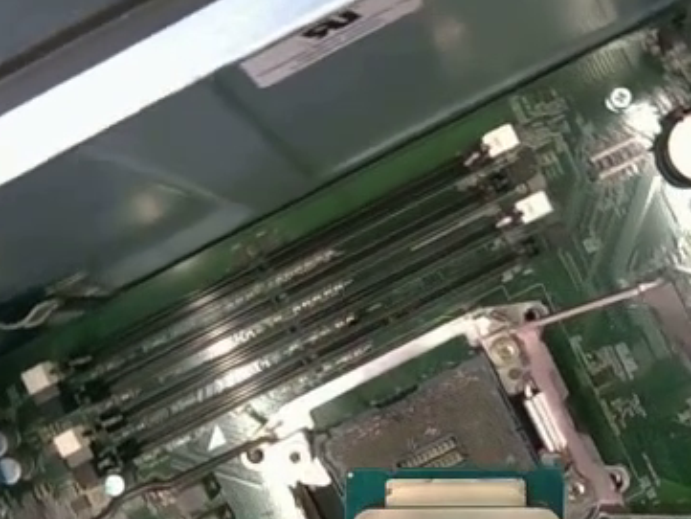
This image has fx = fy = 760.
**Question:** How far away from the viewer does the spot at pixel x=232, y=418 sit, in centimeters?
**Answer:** Around 23.4 centimeters

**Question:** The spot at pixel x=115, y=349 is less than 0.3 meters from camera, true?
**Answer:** Yes

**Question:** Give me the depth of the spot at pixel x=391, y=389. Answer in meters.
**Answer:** Around 0.228 meters

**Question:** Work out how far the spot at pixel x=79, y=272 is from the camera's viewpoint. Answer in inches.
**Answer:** Around 8.5 inches

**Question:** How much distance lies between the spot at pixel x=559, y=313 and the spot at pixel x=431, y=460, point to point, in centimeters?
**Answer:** Around 5.9 centimeters

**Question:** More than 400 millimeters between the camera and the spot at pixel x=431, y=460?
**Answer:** No

